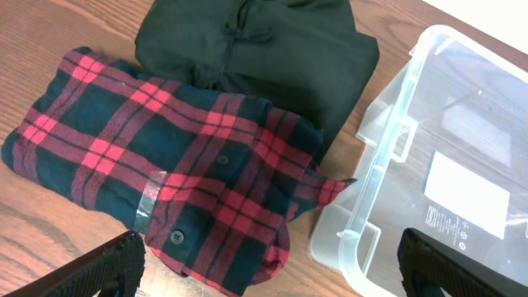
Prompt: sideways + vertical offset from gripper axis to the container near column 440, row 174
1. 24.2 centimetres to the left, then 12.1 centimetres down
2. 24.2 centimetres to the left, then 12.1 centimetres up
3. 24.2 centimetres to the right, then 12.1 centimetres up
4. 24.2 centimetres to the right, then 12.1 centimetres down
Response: 4

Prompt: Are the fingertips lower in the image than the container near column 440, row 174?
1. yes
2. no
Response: 1

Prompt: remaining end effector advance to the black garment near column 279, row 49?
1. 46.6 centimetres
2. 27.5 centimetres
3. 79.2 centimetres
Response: 2

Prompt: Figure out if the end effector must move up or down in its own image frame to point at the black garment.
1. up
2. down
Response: 1

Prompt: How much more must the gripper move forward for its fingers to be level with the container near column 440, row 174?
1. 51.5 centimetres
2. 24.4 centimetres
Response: 2

